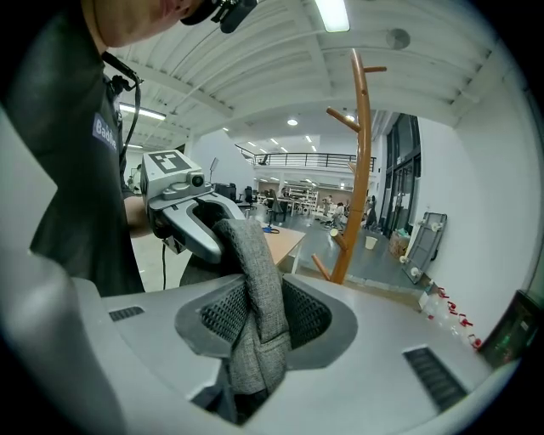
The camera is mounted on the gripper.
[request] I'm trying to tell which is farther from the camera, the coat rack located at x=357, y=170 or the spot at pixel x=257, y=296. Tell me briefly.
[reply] the coat rack located at x=357, y=170
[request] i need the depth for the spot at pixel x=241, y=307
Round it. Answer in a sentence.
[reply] I'd say 0.09 meters.
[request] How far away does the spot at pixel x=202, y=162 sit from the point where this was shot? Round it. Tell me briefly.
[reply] Roughly 3.54 meters from the viewpoint.
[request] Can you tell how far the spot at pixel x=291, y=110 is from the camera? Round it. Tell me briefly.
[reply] 1.89 meters, roughly.
